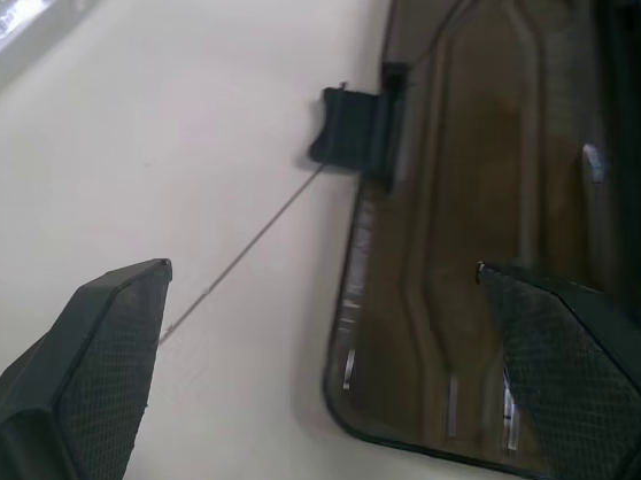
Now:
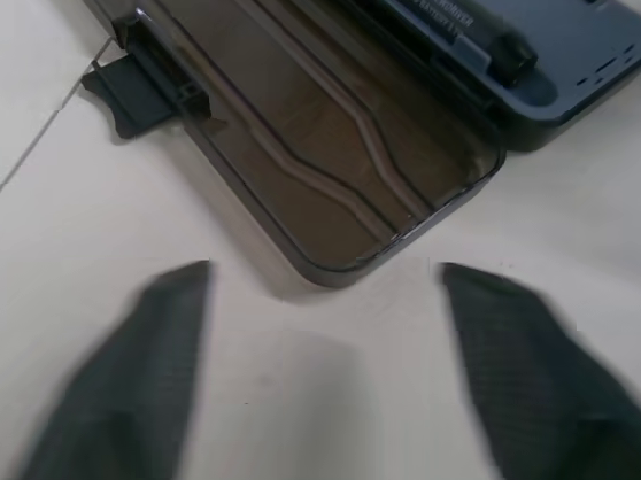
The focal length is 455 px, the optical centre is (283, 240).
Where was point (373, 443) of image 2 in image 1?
out of view
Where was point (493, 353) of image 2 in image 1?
on the gripper
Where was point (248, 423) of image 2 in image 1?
out of view
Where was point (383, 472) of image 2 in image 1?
out of view
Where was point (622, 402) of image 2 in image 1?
on the gripper
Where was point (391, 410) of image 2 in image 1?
out of view
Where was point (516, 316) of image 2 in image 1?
on the gripper
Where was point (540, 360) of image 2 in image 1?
on the gripper
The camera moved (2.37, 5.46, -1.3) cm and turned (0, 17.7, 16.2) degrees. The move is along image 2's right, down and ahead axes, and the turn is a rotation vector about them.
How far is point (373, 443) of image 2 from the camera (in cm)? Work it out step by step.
Same point in image 1: out of view, so can't triangulate
Depth by eye ≈ 11.8 cm
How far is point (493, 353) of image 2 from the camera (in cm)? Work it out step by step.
Same point in image 1: it moves with the camera, so can't triangulate
Depth by eye ≈ 8.0 cm
